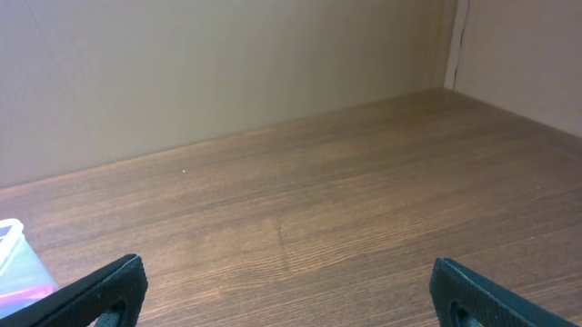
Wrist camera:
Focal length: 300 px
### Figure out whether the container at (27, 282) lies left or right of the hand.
Pretty sure it's left.

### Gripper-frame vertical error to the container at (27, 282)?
The gripper should go 0.150 m down.

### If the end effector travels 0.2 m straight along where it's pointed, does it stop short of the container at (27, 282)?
no

